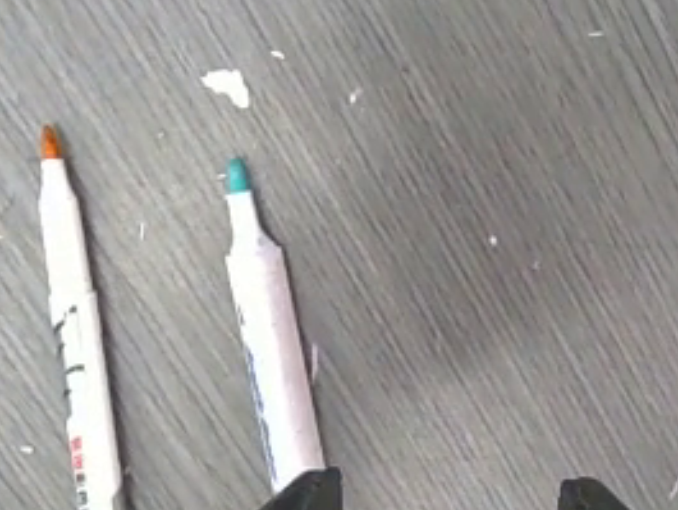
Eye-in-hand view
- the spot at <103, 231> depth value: 23.5 centimeters
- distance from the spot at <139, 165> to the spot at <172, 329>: 3.7 centimeters
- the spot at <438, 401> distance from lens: 23.8 centimeters
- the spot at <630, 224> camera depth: 23.2 centimeters
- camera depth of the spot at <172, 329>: 23.8 centimeters
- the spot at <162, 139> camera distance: 23.2 centimeters
